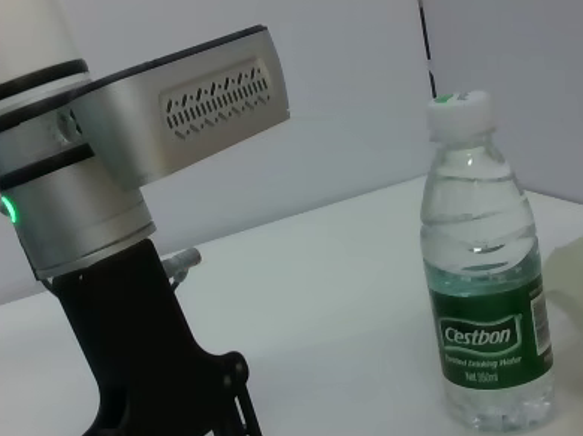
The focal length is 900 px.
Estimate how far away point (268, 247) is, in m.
0.882
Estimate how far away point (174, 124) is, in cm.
36.2
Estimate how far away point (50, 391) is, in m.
0.652
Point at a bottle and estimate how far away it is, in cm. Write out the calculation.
Location: (479, 236)
Opposite edges: (457, 94), (507, 430)
Span in pixels = √((507 - 457)² + (430 - 94)²) = 340 px
True span ≈ 17.8 cm
Distance = focal length · true span / span in pixels = 900 · 17.8 / 340 = 47.1 cm
